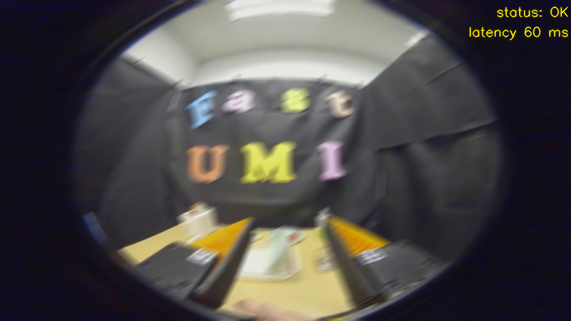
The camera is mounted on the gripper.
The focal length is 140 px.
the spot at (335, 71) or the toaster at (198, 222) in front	The toaster at (198, 222).
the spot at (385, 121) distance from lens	0.87m.
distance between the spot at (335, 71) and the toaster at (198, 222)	1.80m.
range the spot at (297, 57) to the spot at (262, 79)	0.58m.
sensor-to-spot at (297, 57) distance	1.13m.
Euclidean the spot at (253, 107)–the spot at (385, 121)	1.03m.
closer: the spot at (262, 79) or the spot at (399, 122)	The spot at (399, 122).
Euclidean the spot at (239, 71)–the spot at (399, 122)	1.50m.
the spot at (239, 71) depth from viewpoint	1.08m.
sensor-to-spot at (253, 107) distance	1.01m.
